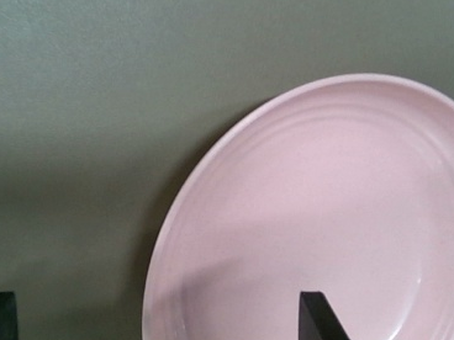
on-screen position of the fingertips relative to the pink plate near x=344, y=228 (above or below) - Below.
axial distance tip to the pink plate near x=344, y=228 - 2.8 inches.
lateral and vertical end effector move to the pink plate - 3.4 inches right / 0.1 inches up.
